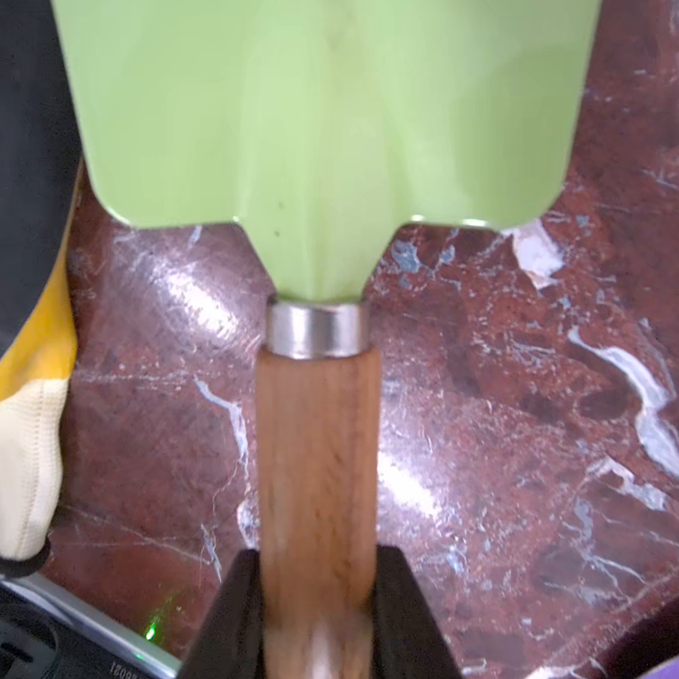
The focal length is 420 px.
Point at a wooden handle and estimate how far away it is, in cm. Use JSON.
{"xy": [315, 399], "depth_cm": 6.6}
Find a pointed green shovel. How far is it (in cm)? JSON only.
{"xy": [411, 106], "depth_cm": 6.6}
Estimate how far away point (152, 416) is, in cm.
15.8
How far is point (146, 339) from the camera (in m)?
0.147
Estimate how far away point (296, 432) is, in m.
0.067
